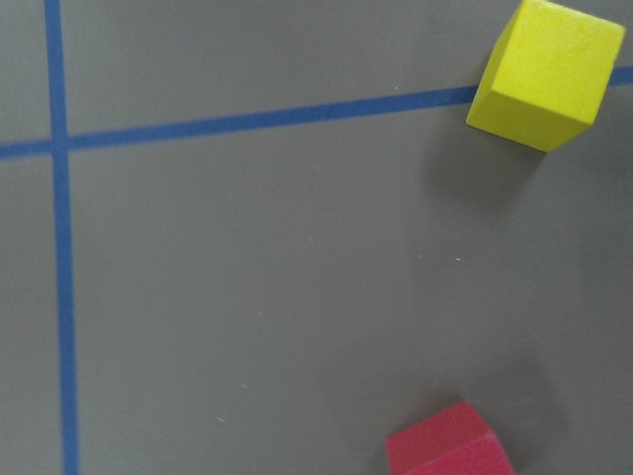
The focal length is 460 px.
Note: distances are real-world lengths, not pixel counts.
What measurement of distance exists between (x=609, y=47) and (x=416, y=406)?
0.667 feet

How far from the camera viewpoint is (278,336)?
0.26 metres

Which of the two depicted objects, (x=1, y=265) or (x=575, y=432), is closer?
(x=575, y=432)

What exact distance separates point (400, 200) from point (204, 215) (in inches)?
4.51

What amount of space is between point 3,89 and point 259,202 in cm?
17.8

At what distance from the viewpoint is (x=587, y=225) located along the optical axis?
0.835ft

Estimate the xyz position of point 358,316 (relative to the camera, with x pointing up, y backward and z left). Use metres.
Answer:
(-0.043, -0.260, -0.024)

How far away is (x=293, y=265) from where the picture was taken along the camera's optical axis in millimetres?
265

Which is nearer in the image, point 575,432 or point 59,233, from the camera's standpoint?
point 575,432

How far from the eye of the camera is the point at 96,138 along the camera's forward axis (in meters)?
0.28

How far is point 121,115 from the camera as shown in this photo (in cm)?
27.8

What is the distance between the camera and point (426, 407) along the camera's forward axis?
0.25m

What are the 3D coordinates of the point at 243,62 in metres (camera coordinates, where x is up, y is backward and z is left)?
(0.106, -0.275, 0.044)

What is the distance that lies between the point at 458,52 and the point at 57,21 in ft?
0.81

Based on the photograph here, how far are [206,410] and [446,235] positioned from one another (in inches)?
6.68

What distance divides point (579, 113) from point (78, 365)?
0.30m

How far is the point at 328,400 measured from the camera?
25.9 cm

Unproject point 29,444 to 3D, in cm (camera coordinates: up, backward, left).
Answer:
(-12.1, -26.9, 16.9)

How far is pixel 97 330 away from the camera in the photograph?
0.887 feet

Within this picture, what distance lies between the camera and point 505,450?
25.0cm
